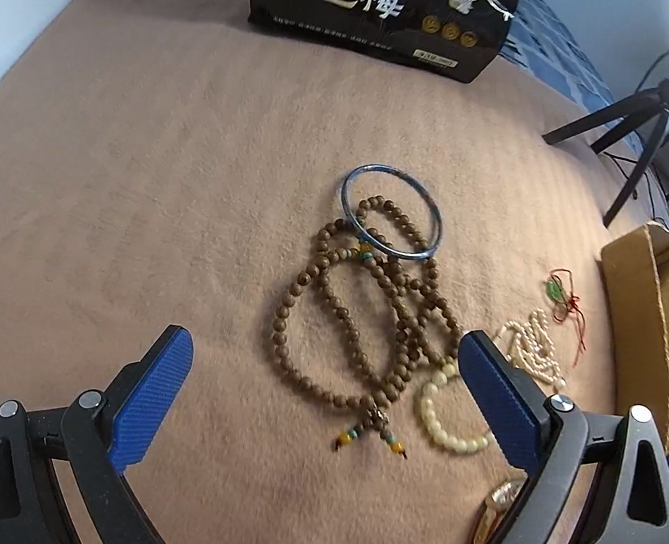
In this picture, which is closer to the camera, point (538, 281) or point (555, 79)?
point (538, 281)

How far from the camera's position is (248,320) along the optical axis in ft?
0.521

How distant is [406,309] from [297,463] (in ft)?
0.327

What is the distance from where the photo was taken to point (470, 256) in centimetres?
20.6

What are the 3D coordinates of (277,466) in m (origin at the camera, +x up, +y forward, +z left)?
(-0.094, 0.138, 0.026)

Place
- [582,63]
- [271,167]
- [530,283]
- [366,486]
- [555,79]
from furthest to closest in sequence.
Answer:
[582,63], [555,79], [530,283], [271,167], [366,486]

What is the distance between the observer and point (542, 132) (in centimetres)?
29.4

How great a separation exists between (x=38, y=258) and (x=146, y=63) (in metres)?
0.171

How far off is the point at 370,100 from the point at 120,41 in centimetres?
23.1

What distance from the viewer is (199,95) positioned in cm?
19.4

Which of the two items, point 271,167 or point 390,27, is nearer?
point 271,167

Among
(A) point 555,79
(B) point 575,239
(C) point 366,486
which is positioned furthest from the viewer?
(A) point 555,79

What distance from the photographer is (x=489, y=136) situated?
0.848 ft

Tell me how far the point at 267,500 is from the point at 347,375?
77mm

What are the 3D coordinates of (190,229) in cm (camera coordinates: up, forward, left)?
(2.2, 16.5, 7.7)

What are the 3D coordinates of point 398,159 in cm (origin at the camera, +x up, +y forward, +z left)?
(7.7, 21.8, -4.5)

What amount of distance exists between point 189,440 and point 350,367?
0.291 feet

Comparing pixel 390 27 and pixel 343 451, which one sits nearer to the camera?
pixel 343 451

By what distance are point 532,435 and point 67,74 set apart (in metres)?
0.351

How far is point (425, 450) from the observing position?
0.157 metres

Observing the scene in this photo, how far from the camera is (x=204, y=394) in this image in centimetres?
14.1

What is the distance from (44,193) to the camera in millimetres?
143

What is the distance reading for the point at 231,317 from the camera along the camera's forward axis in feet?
0.514
